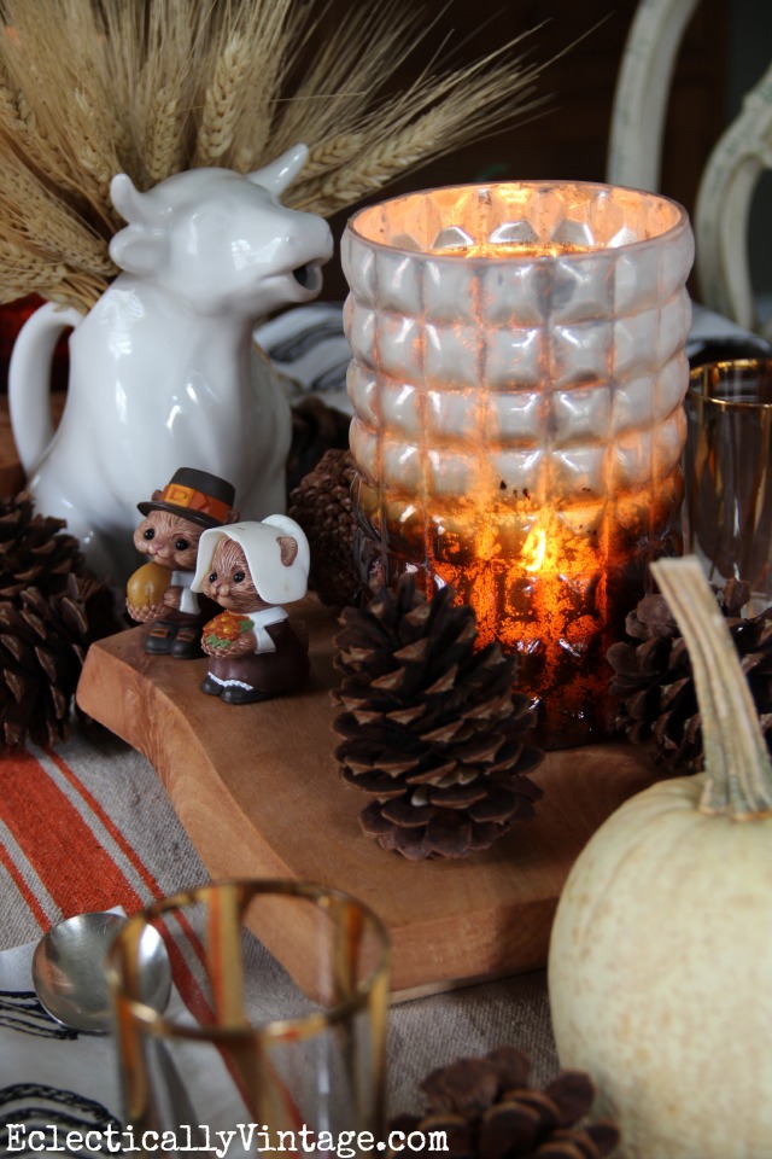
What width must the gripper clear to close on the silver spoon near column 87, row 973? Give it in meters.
Around 0.042 m across.

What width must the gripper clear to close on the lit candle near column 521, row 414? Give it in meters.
Around 0.105 m across.

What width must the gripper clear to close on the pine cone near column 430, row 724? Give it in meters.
Around 0.059 m across.

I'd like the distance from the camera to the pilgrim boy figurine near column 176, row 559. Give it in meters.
The depth is 0.726 m.

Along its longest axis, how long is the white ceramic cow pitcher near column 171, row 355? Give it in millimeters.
My estimate is 176 mm.

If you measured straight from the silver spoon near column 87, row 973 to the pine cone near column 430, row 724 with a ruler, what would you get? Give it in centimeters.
Straight line: 13.3 cm.

